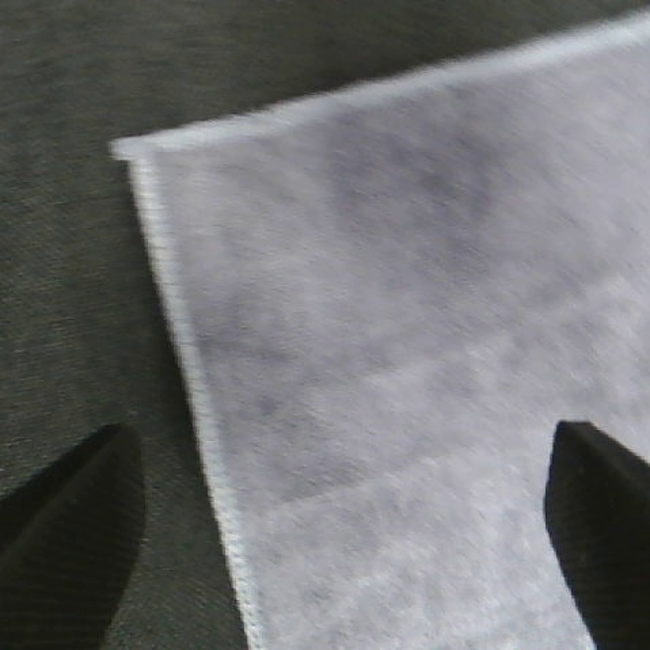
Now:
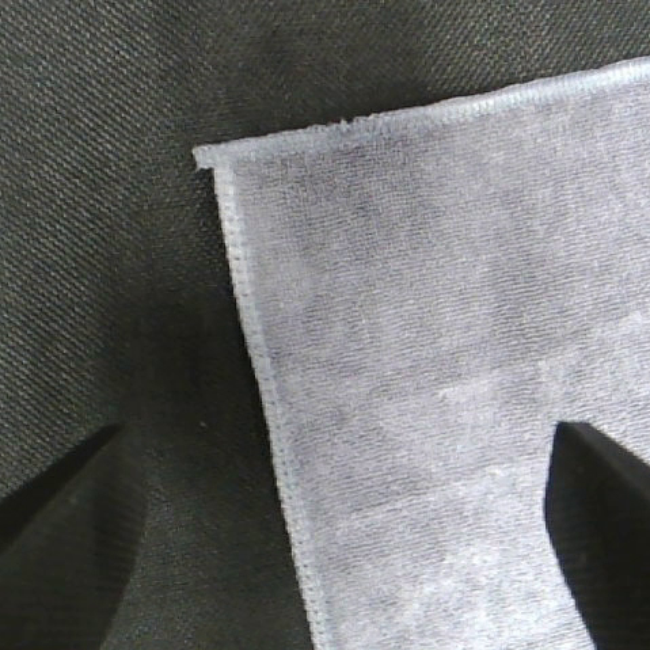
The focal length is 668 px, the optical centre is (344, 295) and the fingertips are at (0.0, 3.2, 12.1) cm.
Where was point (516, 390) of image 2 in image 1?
[449, 379]
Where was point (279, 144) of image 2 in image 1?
[199, 134]
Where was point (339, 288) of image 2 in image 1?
[265, 277]
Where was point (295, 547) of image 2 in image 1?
[225, 537]
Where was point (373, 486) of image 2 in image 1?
[305, 476]
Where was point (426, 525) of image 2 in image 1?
[360, 518]
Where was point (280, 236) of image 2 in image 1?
[203, 226]
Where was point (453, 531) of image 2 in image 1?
[388, 523]
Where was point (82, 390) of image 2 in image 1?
[14, 375]
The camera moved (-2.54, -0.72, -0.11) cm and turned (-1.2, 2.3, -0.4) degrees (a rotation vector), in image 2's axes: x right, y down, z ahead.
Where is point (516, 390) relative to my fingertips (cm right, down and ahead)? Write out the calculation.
Same point in image 1: (449, 379)
Lens distortion: small
Corrected for the turn = (449, 379) rotated by (1.2, -2.3, 0.4) degrees = (421, 365)
Parallax in x = 421 - 516 = -95 px
Pixels from centre = 421 - 344 = 77 px
Depth = (focal length · move right - pixels from centre · move ahead) / parallax = (668 · (-2.54) - 77 · (-0.11)) / (-95) = (-1696.72 - (-8.47)) / (-95) = -1688.25 / (-95) = 17.8 cm
Right of the camera = (x - centre x) · depth / focal length = (516 - 344) · 17.8 / 668 = 4.6 cm
Down from the camera = (y - centre y) · depth / focal length = (390 - 295) · 17.8 / 668 = 2.5 cm
From the fingertips = (right, down, depth) - fingertips = (4.6, 2.5, 17.8) - (0.0, 3.2, 12.1) = (4.6, -0.7, 5.7) cm
If I closed now, would that point be between the fingertips? no
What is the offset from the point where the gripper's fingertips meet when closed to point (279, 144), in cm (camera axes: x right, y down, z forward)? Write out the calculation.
Same point in image 1: (199, 134)
Lens distortion: small
Corrected for the turn = (199, 134) rotated by (1.2, -2.3, 0.4) degrees = (171, 116)
Parallax in x = 171 - 279 = -108 px
Pixels from centre = 171 - 344 = -173 px
Depth = (focal length · move right - pixels from centre · move ahead) / parallax = (668 · (-2.54) - (-173) · (-0.11)) / (-108) = (-1696.72 - 19.03) / (-108) = -1715.75 / (-108) = 15.9 cm
Right of the camera = (x - centre x) · depth / focal length = (279 - 344) · 15.9 / 668 = -1.5 cm
Down from the camera = (y - centre y) · depth / focal length = (144 - 295) · 15.9 / 668 = -3.6 cm
From the fingertips = (right, down, depth) - fingertips = (-1.5, -3.6, 15.9) - (0.0, 3.2, 12.1) = (-1.5, -6.8, 3.8) cm
If I closed now, would that point be between the fingertips? no
